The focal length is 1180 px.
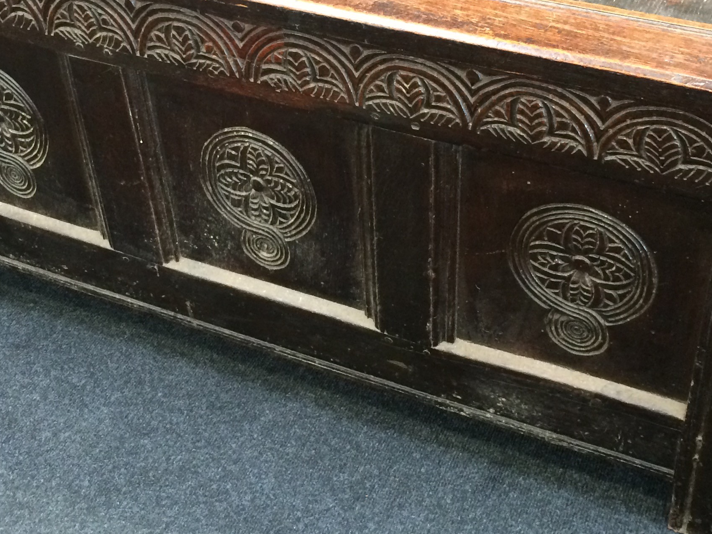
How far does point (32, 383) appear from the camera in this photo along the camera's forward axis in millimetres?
1902

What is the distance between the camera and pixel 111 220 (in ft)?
5.85

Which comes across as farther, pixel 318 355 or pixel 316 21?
pixel 318 355

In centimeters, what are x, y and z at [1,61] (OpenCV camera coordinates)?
(-51, -30, 168)

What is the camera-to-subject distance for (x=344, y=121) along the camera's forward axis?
4.80 ft

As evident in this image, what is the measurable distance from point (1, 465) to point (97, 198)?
0.43m

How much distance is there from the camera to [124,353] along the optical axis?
1.94m

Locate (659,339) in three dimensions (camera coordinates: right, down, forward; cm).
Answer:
(37, 9, 147)

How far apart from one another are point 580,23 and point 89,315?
108 cm

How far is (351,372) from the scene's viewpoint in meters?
1.75

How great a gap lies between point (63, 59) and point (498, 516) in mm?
878

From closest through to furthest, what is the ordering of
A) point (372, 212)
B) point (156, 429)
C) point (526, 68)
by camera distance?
point (526, 68), point (372, 212), point (156, 429)

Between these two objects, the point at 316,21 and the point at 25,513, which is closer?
the point at 316,21

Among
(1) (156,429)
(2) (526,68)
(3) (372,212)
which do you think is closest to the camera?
(2) (526,68)

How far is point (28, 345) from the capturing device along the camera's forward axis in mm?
1968

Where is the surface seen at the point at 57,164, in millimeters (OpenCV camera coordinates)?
(-454, -155, 1778)

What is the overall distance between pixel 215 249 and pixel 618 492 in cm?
68

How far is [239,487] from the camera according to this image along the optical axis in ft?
5.67

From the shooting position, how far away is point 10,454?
179 cm

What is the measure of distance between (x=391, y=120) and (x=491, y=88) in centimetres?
14

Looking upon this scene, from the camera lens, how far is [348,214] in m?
1.57

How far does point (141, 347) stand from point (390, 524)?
54cm
